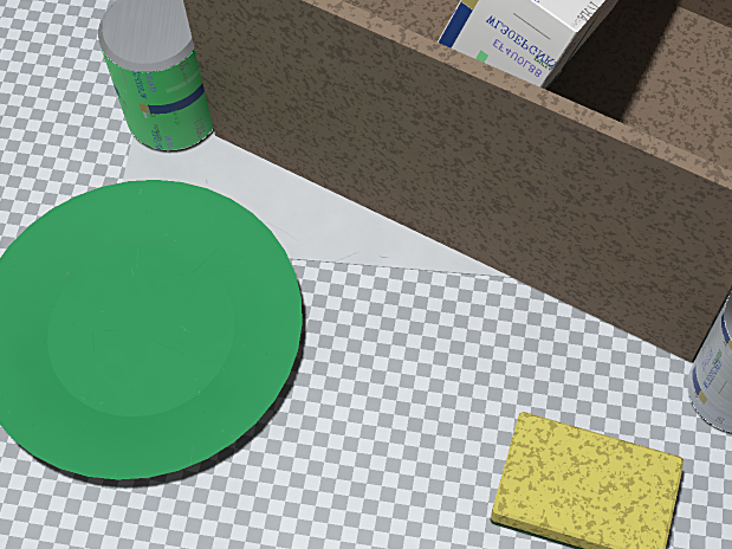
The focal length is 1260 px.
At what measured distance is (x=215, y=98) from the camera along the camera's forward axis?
934 millimetres

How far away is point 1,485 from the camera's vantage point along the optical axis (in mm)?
864

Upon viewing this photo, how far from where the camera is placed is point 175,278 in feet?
3.038

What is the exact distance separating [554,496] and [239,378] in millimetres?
232

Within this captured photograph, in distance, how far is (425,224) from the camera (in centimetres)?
92.6

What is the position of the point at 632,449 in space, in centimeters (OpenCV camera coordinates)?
(17.7, 11.6, 83.4)

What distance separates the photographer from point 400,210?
92.8cm

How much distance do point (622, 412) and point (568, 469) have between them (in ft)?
0.240

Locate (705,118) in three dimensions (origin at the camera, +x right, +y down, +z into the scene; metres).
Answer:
(0.266, -0.122, 0.980)

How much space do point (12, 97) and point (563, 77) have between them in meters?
0.439

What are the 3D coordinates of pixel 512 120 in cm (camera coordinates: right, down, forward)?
(8.8, -9.3, 75.6)

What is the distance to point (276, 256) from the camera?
91.8 centimetres

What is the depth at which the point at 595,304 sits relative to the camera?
0.893m

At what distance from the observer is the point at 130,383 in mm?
889

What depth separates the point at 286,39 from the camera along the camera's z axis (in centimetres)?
81.4
